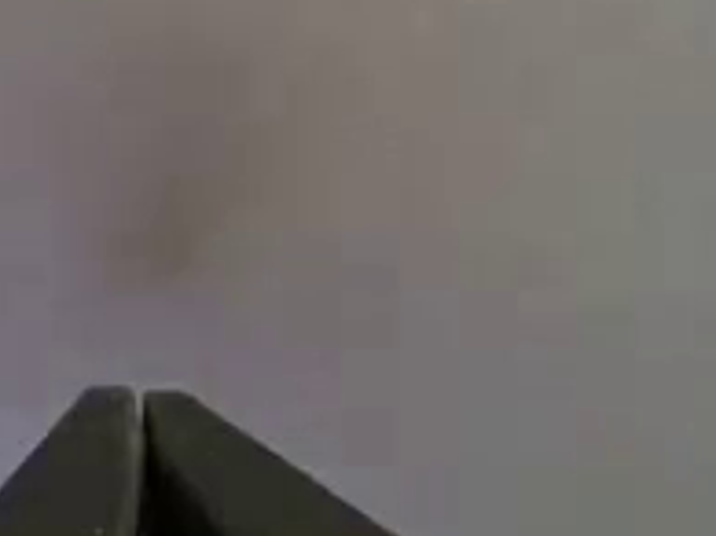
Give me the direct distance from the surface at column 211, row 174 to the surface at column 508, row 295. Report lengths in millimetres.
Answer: 34 mm
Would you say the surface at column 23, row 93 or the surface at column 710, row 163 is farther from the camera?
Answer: the surface at column 710, row 163
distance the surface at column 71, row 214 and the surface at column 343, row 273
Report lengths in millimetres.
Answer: 28 mm
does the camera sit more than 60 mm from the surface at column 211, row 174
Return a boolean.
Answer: true
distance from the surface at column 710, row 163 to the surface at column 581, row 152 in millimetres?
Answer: 14 mm
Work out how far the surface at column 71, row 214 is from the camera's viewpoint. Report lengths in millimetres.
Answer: 114 mm
